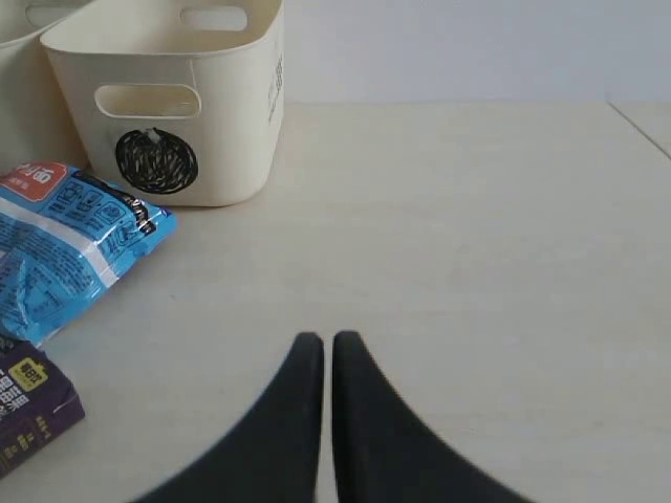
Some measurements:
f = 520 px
### What translation, sideways and vertical only, points the jaws at the circle bin at x=173, y=83?
A: 11.5 cm to the left, 3.9 cm up B: 11.5 cm to the right, 3.9 cm up C: 11.5 cm to the left, 3.9 cm down D: 11.5 cm to the right, 3.9 cm down
A

### left shift needed to align gripper with the blue packet?
A: Yes B: No
A

### Which side would I find the purple carton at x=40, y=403 on relative to my fingers, left or right?
A: right B: left
B

### What's the forward offset of the circle bin at x=173, y=83 from the fingertips along the tool axis?
A: 30.0 cm B: 9.4 cm C: 20.4 cm D: 13.9 cm
A

### how far ahead of the gripper tips is the purple carton along its axis
A: 12.8 cm B: 27.4 cm
A

